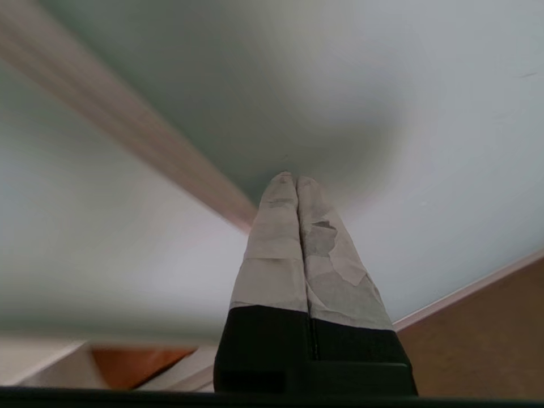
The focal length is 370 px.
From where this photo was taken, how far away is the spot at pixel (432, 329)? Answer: 76.2 centimeters
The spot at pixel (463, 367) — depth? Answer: 72.6 centimeters
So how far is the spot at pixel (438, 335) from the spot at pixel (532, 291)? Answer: 19.9 centimeters
